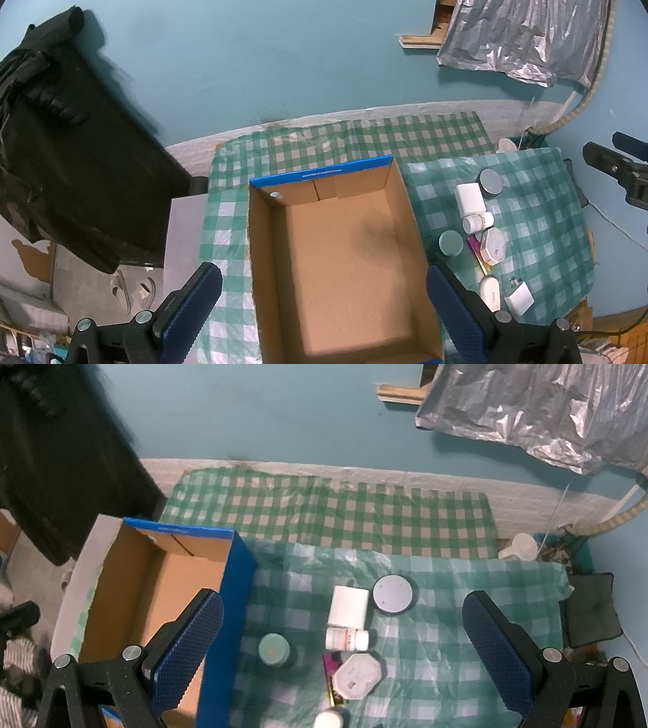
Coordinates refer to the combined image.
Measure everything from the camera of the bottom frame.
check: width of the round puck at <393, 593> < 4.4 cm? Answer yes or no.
no
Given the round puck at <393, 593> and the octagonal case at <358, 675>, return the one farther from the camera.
round puck
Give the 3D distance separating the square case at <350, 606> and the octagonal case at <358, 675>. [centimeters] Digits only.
9.8
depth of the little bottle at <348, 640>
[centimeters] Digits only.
35.7
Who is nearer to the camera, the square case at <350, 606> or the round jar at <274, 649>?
round jar
